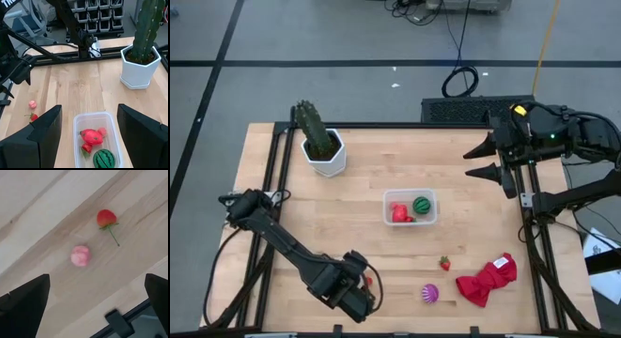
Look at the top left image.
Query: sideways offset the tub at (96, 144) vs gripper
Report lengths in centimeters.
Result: 5.5 cm right
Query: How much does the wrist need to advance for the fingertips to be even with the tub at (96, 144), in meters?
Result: 0.277 m
